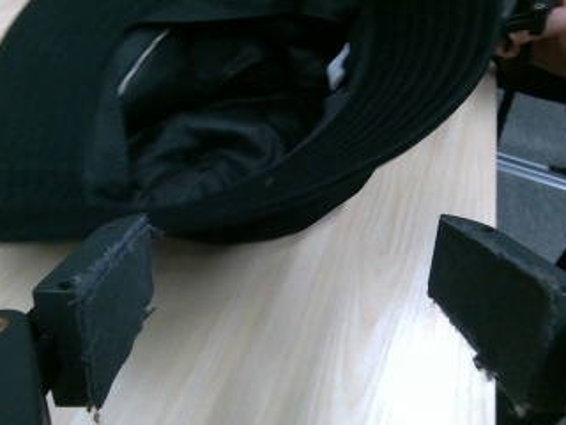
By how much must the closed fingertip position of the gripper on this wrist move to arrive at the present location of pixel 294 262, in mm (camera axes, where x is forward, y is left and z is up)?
(127, -5, -24)

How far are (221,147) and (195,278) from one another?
106 mm

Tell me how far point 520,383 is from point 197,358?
0.523 feet

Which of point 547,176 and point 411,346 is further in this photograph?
point 547,176

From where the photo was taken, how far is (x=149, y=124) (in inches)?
11.25

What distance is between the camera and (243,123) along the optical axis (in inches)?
11.55

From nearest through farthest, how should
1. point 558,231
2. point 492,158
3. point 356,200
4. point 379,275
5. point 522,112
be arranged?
point 379,275 → point 356,200 → point 492,158 → point 558,231 → point 522,112

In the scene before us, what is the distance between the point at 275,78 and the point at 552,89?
0.283m

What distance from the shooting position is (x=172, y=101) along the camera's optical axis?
0.287m

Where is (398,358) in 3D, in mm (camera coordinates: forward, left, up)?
(211, -62, -79)

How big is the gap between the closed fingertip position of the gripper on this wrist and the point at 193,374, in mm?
119

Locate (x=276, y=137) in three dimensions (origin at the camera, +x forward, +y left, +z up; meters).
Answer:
(0.293, 0.005, 0.057)

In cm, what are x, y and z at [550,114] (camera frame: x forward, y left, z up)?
(167.8, -112.2, 41.3)

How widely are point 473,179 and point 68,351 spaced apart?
30.8 cm

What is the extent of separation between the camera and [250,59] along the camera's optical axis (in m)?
0.296

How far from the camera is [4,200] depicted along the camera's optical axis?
20.4 cm

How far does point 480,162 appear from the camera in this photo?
32.0cm

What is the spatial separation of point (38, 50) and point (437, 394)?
31.2 cm

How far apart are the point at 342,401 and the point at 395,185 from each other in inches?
6.35

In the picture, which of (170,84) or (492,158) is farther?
(492,158)

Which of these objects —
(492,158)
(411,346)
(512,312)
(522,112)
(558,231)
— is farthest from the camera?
(522,112)

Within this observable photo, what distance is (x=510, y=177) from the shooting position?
1382 millimetres

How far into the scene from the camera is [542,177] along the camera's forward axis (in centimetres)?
139.4

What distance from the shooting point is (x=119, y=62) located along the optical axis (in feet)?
0.862

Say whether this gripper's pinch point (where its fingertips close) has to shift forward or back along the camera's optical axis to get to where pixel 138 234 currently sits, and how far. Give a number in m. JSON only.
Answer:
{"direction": "back", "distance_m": 0.028}

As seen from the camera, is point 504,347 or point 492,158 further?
point 492,158

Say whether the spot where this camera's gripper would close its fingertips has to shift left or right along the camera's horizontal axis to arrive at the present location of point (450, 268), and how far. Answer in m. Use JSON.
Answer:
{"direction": "right", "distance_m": 0.037}
